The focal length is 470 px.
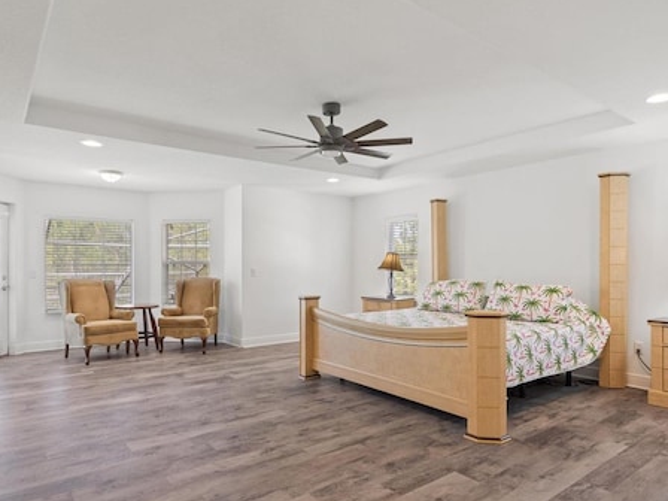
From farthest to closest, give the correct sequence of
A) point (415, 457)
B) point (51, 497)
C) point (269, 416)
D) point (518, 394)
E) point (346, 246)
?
point (346, 246), point (518, 394), point (269, 416), point (415, 457), point (51, 497)

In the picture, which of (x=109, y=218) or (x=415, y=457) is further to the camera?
(x=109, y=218)

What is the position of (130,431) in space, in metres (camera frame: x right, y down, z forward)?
(-1.48, 1.31, 3.28)

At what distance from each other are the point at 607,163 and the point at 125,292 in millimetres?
6641

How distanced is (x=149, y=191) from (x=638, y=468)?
6.83m

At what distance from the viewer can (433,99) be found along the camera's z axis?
3.84 meters

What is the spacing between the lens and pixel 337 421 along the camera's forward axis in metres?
3.58

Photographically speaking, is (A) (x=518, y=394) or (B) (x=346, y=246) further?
(B) (x=346, y=246)

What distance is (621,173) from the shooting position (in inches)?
184

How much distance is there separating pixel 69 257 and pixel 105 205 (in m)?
0.93

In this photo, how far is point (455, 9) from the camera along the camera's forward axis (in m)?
2.25

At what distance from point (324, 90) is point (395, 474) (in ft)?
8.83

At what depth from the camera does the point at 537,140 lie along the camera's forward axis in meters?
4.71

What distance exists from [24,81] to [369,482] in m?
3.20

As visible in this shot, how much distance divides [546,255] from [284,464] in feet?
13.0

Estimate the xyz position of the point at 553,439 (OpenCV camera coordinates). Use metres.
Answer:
(1.52, 1.31, 3.30)

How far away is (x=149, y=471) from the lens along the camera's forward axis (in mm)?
2652

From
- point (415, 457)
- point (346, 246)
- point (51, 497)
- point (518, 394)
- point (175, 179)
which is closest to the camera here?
point (51, 497)

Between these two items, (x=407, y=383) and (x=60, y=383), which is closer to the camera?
(x=407, y=383)

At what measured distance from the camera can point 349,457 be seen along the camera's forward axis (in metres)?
2.92

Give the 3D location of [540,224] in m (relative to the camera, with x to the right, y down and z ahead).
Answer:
(2.34, -0.29, 5.46)

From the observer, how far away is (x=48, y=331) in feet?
20.9

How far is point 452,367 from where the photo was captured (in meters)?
3.51
